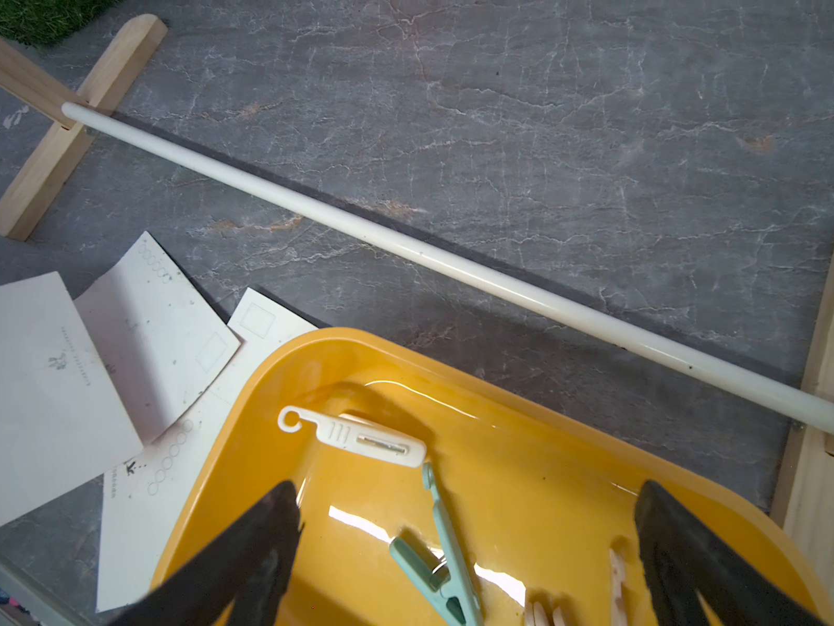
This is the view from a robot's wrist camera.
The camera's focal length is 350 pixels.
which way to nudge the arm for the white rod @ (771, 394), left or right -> right
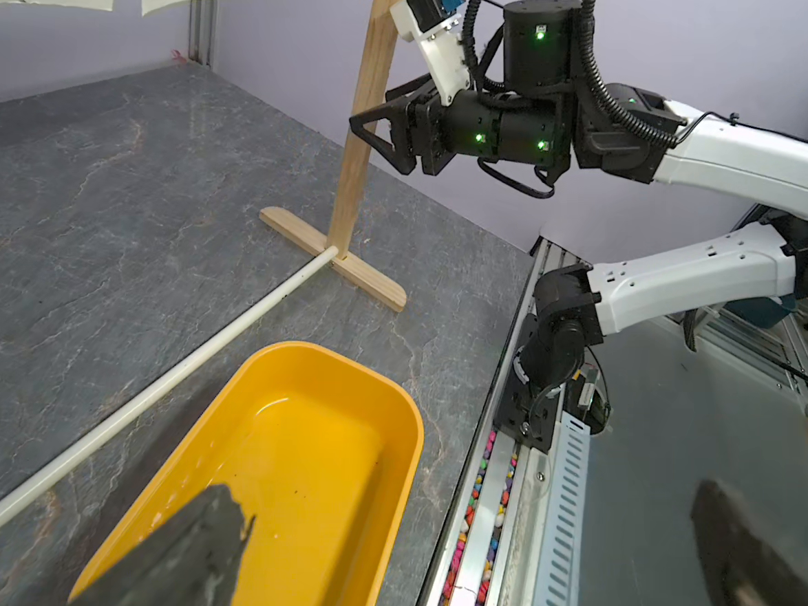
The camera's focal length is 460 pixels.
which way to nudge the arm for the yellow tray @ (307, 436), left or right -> left
